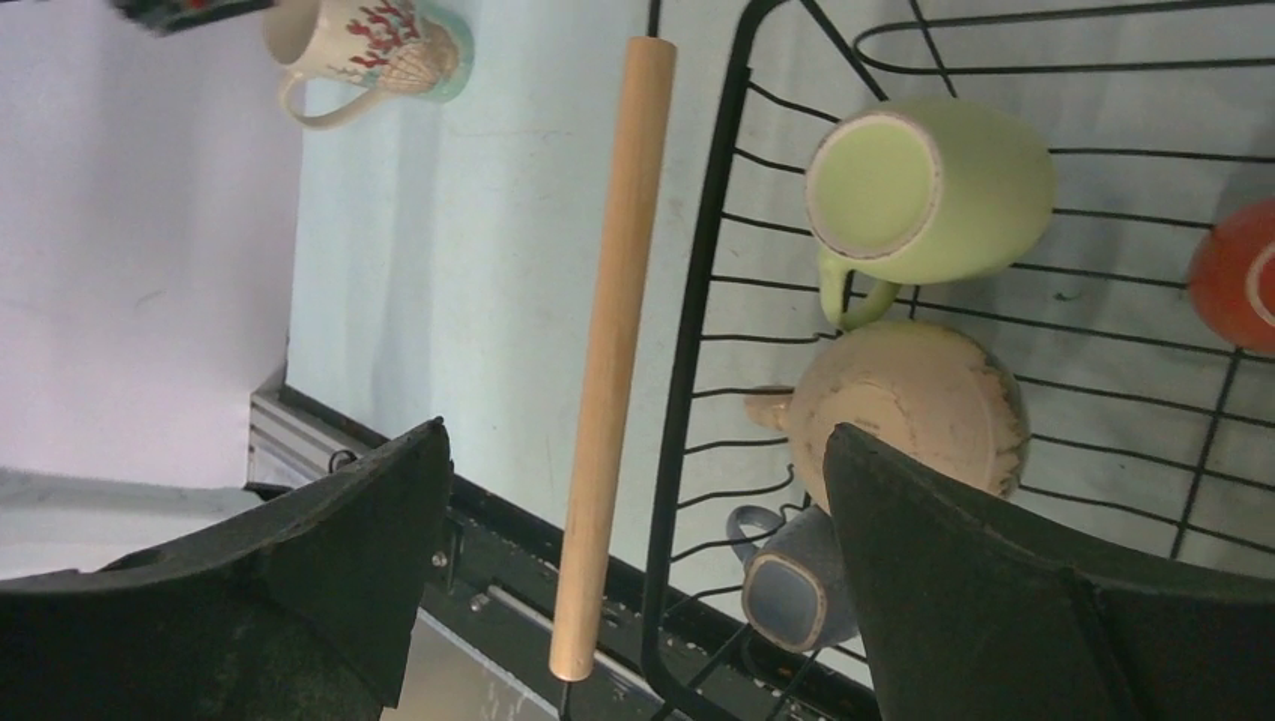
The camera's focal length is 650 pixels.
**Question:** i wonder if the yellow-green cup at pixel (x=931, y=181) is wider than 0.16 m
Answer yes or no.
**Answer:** No.

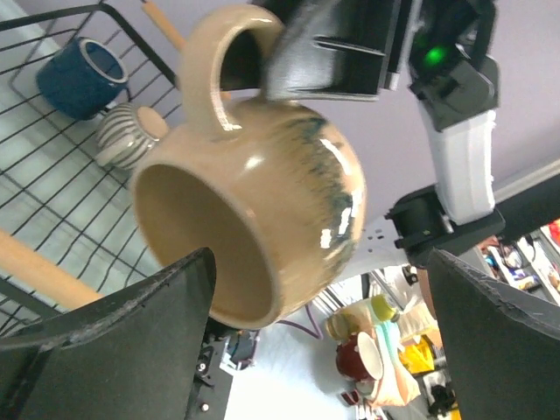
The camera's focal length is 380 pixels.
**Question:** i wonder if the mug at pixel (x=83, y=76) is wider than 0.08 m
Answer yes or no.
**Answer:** Yes.

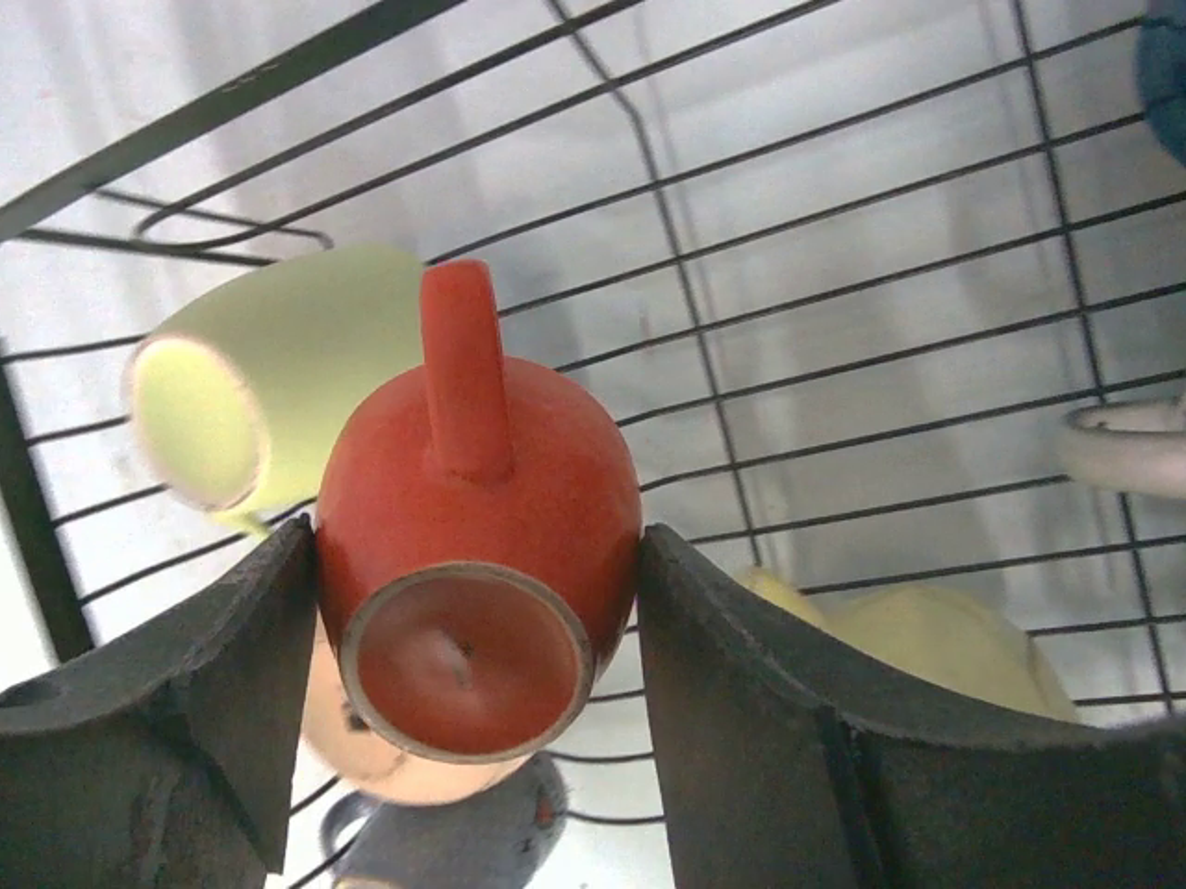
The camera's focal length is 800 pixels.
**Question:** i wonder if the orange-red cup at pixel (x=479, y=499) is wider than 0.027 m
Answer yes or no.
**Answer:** Yes.

